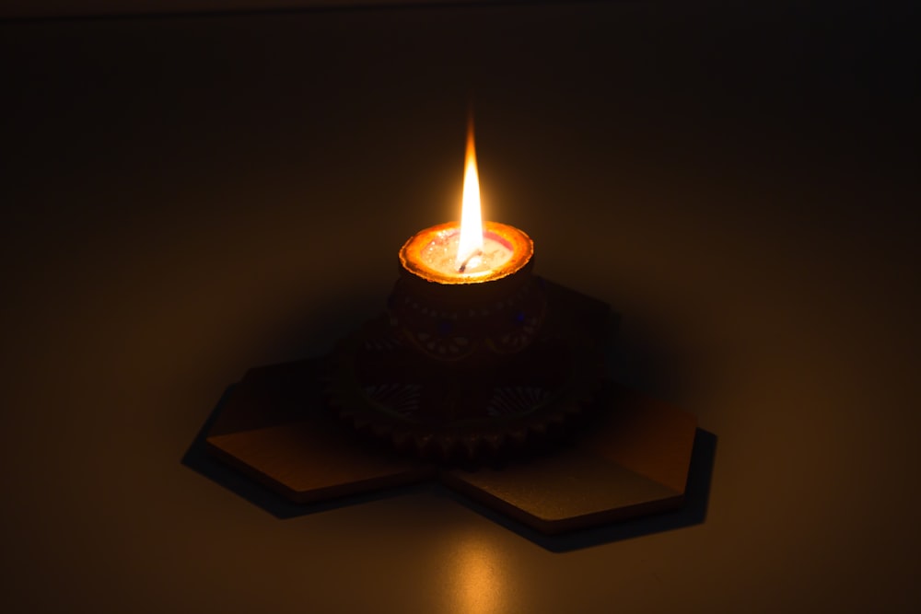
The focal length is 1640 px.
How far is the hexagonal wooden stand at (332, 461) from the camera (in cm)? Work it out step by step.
Edges: (208, 428), (689, 468)
Actual size: about 17.7 cm
Size in the image = sqrt((689 - 208)^2 + (468 - 428)^2) = 483 px
Distance = focal length * actual size / size in the image = 1640 * 17.7 / 483 = 60.1 cm
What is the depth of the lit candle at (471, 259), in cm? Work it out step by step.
Edges: (469, 122), (469, 367)
Actual size: about 9.2 cm
Size in the image = 367 - 122 = 245 px
Distance = focal length * actual size / size in the image = 1640 * 9.2 / 245 = 61.6 cm
